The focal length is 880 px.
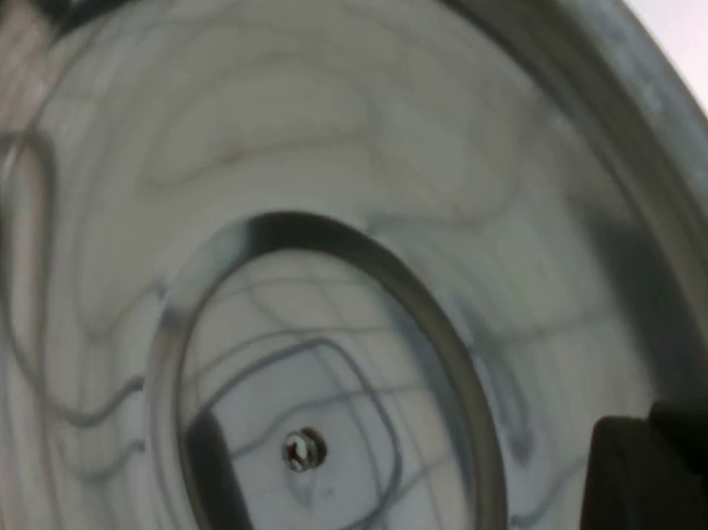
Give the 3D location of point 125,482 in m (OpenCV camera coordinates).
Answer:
(-0.043, 0.041, 0.168)

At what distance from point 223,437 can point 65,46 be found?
0.074 meters

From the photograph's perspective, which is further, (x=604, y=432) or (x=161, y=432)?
(x=161, y=432)

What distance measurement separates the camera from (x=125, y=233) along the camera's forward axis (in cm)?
16.2

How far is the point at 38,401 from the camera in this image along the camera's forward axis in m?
0.168

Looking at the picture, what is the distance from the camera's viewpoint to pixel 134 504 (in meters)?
0.167

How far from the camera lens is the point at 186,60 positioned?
0.146m

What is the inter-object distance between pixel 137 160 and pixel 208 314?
0.102 ft

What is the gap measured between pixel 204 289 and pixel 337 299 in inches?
1.01

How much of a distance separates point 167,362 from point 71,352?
18 millimetres

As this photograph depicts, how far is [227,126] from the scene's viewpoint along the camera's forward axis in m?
0.152

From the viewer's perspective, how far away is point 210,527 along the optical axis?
0.164 m

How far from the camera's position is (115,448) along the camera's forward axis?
0.551 ft

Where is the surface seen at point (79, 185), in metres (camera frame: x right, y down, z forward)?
(-0.049, -0.014, 0.159)

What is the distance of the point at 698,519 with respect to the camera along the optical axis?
86 millimetres

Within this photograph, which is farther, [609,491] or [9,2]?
[9,2]

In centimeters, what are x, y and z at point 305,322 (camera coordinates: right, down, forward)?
(-0.9, 1.1, 16.0)

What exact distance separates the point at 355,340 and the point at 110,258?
48 millimetres

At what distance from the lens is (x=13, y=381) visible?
167mm

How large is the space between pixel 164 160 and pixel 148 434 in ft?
0.171
